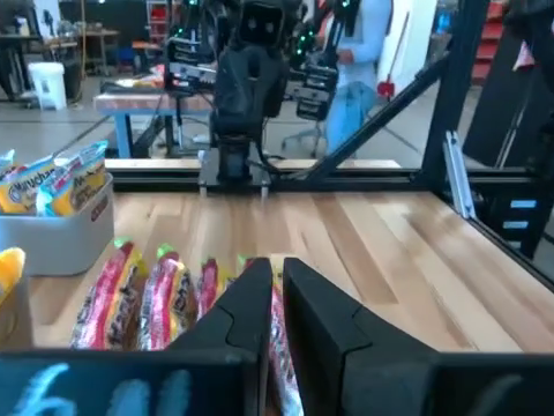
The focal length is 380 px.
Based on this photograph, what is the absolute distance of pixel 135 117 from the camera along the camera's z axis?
181.6cm

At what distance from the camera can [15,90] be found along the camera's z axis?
517.6cm

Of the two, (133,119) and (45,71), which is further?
(45,71)

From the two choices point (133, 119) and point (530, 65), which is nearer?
point (133, 119)

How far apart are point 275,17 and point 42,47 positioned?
6.129m

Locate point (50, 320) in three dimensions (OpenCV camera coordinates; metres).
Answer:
(-0.228, 0.113, 0.356)

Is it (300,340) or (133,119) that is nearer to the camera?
(300,340)

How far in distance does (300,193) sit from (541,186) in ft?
1.454

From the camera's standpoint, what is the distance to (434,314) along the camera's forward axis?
400 millimetres

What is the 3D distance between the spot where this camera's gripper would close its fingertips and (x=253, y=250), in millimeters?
392

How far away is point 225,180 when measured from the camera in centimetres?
65.7

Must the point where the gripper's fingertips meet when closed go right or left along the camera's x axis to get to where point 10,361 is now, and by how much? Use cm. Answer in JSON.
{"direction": "left", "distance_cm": 2.5}

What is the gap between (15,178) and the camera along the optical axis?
402mm

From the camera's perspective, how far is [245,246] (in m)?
0.504

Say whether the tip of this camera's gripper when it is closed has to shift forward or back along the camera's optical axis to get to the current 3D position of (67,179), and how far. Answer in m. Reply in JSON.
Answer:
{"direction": "forward", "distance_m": 0.281}

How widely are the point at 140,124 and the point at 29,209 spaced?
1.632 m

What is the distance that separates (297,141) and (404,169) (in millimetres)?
2954

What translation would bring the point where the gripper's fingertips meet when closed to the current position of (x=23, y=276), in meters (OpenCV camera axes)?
(-0.202, 0.035, 0.169)

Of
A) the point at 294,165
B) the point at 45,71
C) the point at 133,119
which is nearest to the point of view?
the point at 294,165

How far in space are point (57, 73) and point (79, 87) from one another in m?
0.367

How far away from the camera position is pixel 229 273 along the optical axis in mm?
278

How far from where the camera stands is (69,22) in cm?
497.3

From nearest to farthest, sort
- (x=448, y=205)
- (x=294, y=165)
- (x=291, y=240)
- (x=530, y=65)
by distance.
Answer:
(x=291, y=240), (x=448, y=205), (x=294, y=165), (x=530, y=65)

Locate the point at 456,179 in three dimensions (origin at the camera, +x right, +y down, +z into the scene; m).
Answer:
(0.296, -0.047, 0.643)

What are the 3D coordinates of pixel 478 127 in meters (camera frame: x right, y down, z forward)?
(1.822, -0.729, 3.544)

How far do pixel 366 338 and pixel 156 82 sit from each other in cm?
202.3

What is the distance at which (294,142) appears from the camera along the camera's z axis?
363.3cm
